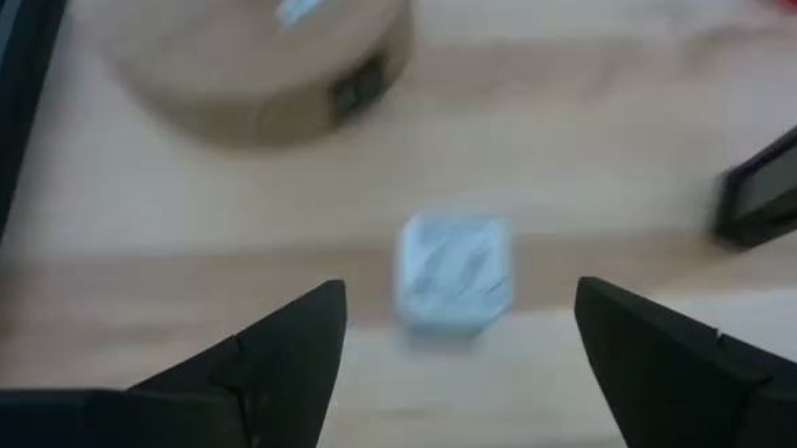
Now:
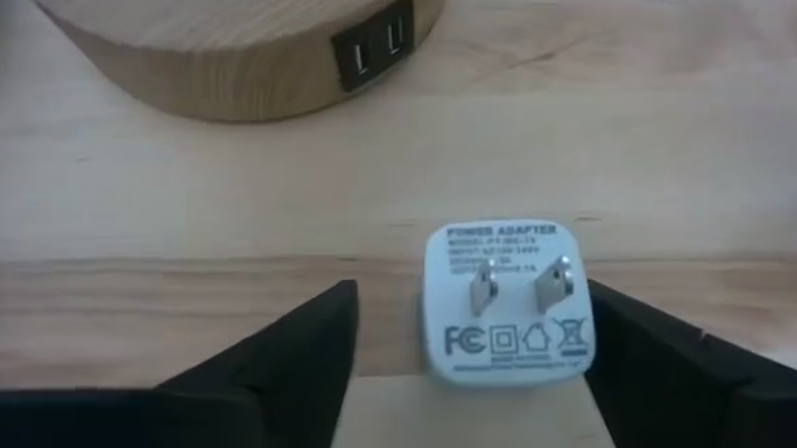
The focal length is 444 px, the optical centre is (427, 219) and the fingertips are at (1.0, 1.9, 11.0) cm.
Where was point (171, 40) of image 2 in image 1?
[212, 92]
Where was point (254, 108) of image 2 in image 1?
[270, 138]
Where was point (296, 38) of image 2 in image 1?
[305, 86]
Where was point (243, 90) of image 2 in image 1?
[262, 126]
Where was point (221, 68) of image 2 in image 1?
[247, 111]
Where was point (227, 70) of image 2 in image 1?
[251, 112]
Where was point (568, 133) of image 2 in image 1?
[504, 146]
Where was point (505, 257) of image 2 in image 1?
[458, 240]
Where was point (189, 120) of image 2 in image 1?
[221, 149]
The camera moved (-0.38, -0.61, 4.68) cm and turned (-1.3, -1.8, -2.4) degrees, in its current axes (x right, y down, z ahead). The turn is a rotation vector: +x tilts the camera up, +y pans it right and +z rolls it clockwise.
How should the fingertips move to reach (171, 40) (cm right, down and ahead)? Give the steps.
Same point in image 1: (212, 92)
Lens distortion: small
Without the rotation = (212, 92) rotated by (1.3, 1.8, 2.4) degrees = (233, 74)
Parallax in x = 233 - 171 = 62 px
Pixels from centre = 233 - 427 = -194 px
Depth = (focal length × move right - pixels from centre × move ahead) / parallax = (444 × (-0.38) - (-194) × 4.68) / 62 = (-168.72 - (-907.92)) / 62 = 739.2 / 62 = 11.9 cm
Right of the camera ≈ -7.0 cm
Down from the camera ≈ -4.9 cm
Offset = (right, down, depth) - fingertips = (-7.0, -4.9, 11.9) - (1.0, 1.9, 11.0) = (-8.0, -6.8, 0.9) cm
Would closing now pinch that exact spot? no
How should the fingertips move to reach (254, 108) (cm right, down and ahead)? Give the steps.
Same point in image 1: (270, 138)
Lens distortion: small
Without the rotation = (270, 138) rotated by (1.3, 1.8, 2.4) degrees = (289, 122)
Parallax in x = 289 - 254 = 35 px
Pixels from centre = 289 - 427 = -138 px
Depth = (focal length × move right - pixels from centre × move ahead) / parallax = (444 × (-0.38) - (-138) × 4.68) / 35 = (-168.72 - (-645.84)) / 35 = 477.12 / 35 = 13.6 cm
Right of the camera = (x - centre x) × depth / focal length = (254 - 427) × 13.6 / 444 = -5.3 cm
Down from the camera = (y - centre y) × depth / focal length = (108 - 219) × 13.6 / 444 = -3.4 cm
Offset = (right, down, depth) - fingertips = (-5.3, -3.4, 13.6) - (1.0, 1.9, 11.0) = (-6.3, -5.3, 2.6) cm
Would closing now pinch that exact spot? no
